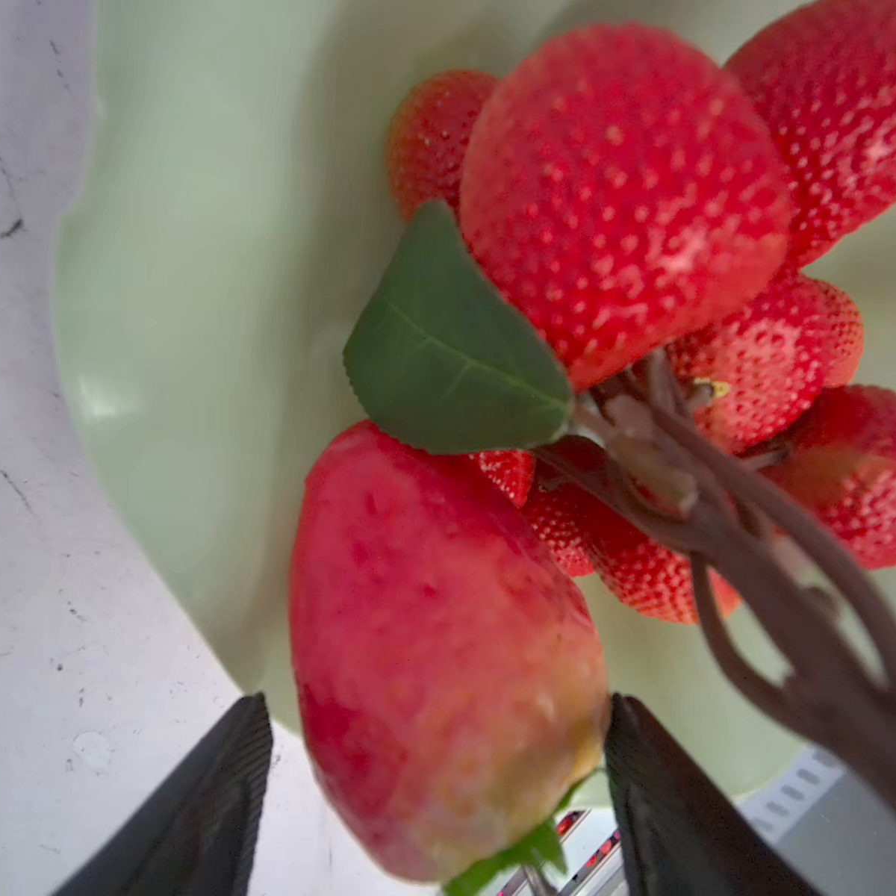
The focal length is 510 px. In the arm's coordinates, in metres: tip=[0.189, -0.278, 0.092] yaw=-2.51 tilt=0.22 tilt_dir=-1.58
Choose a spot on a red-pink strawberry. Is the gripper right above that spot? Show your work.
Red-pink strawberry: at (448, 661)
Where the gripper would land: (439, 733)
Offset right in the picture ≈ 0.001 m
Offset up in the picture ≈ 0.023 m
Picture right, in the arm's axes = (cos(yaw), sin(yaw)) = (cos(-2.51), sin(-2.51)) = (-0.807, -0.590)
Picture up, in the arm's axes = (-sin(yaw), cos(yaw)) = (0.590, -0.807)
Move = offset right × picture right + offset up × picture up = 0.001 × (-0.807, -0.590) + 0.023 × (0.590, -0.807) = (0.013, -0.019) m
Target = tip + move = (0.189, -0.278) + (0.013, -0.019) = (0.202, -0.297) m
Distance to move = √(0.013² + (-0.019)²) = 0.023 m
Lined up (within 0.02 m)? 0.023 ≥ 0.02, so no
